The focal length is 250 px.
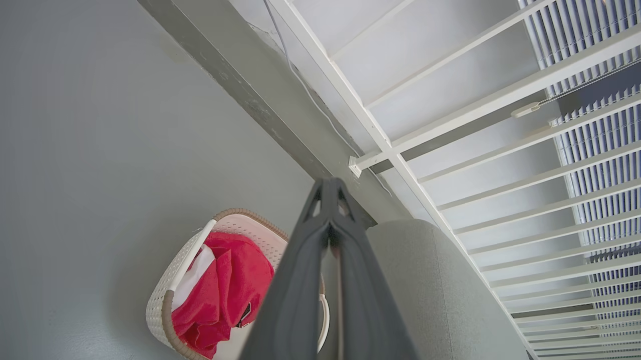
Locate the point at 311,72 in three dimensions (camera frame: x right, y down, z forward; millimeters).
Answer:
(-31, -406, 996)

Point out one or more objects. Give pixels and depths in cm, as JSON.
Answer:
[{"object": "basket", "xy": [166, 299], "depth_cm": 30.0}]

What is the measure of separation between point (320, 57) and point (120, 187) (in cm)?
59.1

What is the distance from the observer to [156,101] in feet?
1.755

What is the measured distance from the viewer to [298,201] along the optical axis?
769 mm

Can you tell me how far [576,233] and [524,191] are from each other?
0.290m

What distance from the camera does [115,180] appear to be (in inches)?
16.59

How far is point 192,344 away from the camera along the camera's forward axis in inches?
14.31

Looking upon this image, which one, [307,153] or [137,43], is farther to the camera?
[307,153]

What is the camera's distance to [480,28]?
2.635ft

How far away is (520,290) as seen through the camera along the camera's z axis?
128.5cm

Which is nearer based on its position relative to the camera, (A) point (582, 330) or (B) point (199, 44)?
(B) point (199, 44)

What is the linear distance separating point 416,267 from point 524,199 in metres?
0.829

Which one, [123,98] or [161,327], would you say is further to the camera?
[123,98]

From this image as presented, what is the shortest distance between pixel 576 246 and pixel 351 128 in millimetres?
1162

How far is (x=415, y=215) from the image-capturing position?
1.389 m

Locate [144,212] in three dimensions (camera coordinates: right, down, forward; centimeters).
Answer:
(-31.7, 7.4, 43.9)

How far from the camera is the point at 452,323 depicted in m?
0.509
